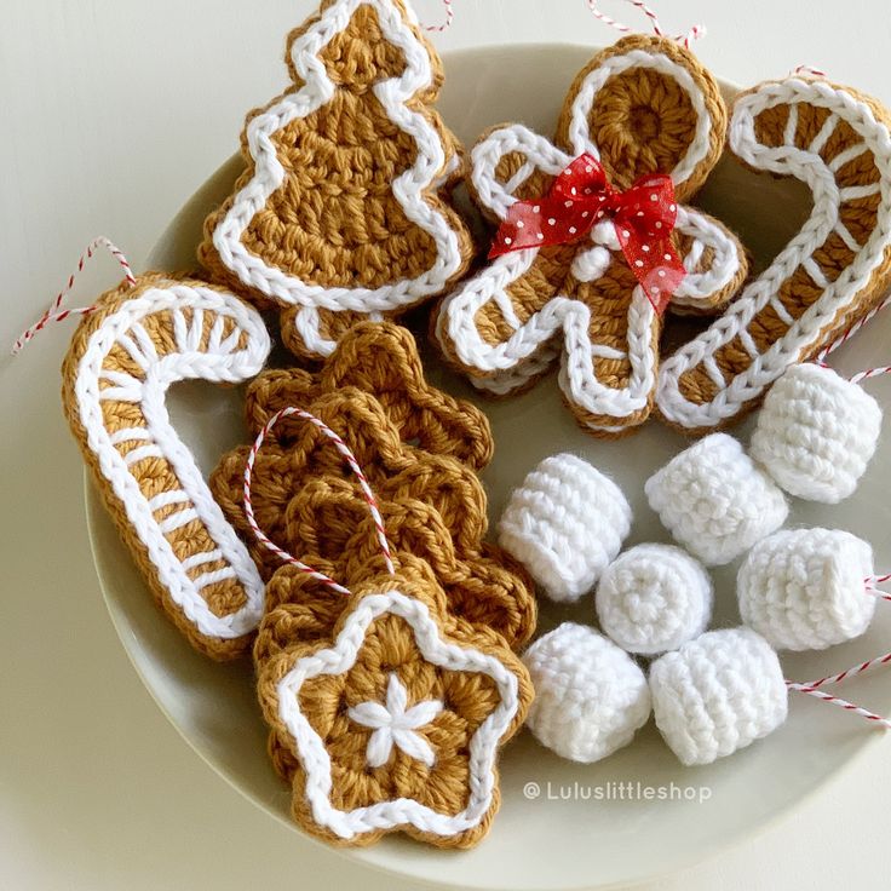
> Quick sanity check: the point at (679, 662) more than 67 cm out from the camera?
nope
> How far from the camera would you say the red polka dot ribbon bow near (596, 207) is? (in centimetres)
42.4 cm
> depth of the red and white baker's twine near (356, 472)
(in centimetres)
41.1 cm
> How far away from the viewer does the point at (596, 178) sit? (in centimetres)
42.4 cm
